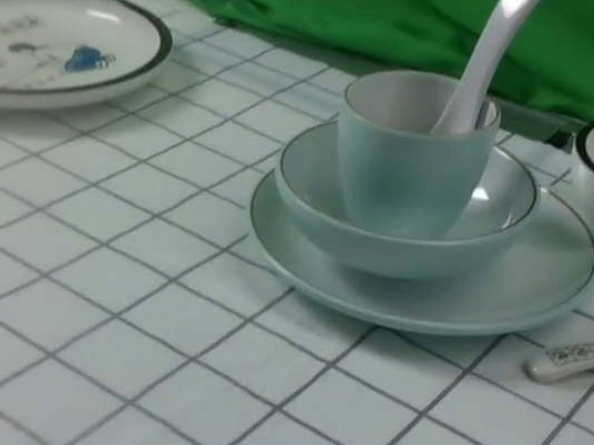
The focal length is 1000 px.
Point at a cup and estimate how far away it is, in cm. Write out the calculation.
Position in the image: (412, 171)
Opposite edges: (339, 136), (482, 172)
Size in the image = √((482 - 339)² + (172 - 136)²) = 147 px
Physical size ≈ 6.8 cm
Distance = focal length · physical size / size in the image = 1000 · 6.8 / 147 = 46.3 cm
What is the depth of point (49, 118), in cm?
61.6
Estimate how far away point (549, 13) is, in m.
0.668
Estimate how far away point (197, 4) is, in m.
0.787
